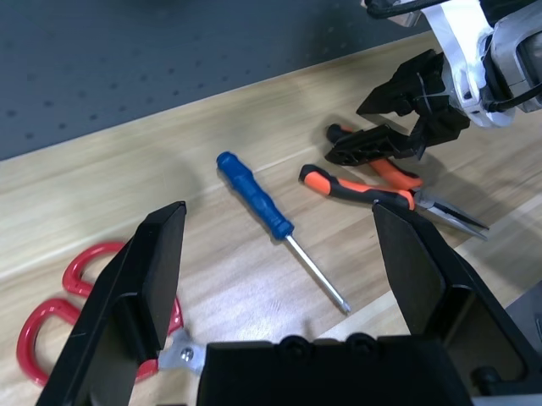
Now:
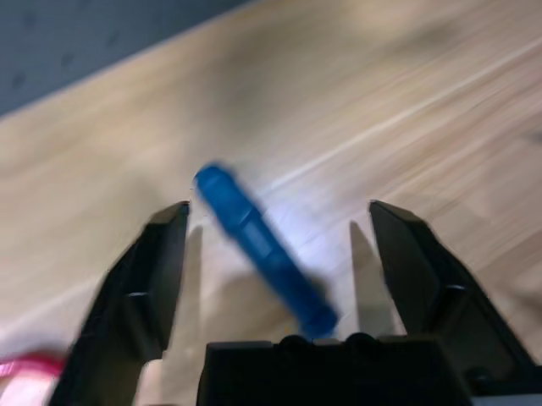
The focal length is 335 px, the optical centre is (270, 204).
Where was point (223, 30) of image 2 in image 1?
[232, 97]
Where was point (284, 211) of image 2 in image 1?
[265, 182]
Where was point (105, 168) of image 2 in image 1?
[164, 156]
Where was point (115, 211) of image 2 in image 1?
[170, 177]
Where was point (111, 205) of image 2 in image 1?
[167, 174]
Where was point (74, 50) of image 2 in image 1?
[157, 95]
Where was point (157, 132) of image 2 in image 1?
[194, 141]
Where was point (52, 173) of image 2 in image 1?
[133, 157]
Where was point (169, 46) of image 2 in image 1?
[202, 101]
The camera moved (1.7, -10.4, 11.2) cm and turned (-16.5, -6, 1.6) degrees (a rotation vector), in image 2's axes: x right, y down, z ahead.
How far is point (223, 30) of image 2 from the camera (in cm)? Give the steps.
In image 1: (232, 97)
Lens distortion: small
Corrected for the turn = (232, 97) rotated by (16.5, 6, -1.6) degrees = (260, -22)
Shift in y = -22 − 30 = -52 px
Pixels from centre = -22 − 204 = -226 px
Depth = (focal length × move down − pixels from centre × move ahead) / shift = (335 × (-10.4) − (-226) × 11.2) / (-52) = (-3484 − (-2531.2)) / (-52) = -952.8 / (-52) = 18.3 cm
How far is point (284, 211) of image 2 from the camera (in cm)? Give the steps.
In image 1: (265, 182)
Lens distortion: small
Corrected for the turn = (265, 182) rotated by (16.5, 6, -1.6) degrees = (299, 80)
Shift in y = 80 − 211 = -131 px
Pixels from centre = 80 − 204 = -124 px
Depth = (focal length × move down − pixels from centre × move ahead) / shift = (335 × (-10.4) − (-124) × 11.2) / (-131) = (-3484 − (-1388.8)) / (-131) = -2095.2 / (-131) = 16.0 cm
